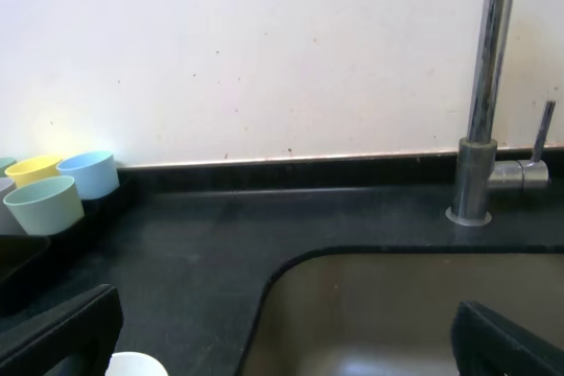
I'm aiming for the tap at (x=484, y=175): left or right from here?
right
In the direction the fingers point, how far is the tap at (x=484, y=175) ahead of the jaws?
about 26.6cm
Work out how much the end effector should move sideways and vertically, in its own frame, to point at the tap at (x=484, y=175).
20.8cm right, 8.3cm down
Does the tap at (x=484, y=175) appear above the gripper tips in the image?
yes
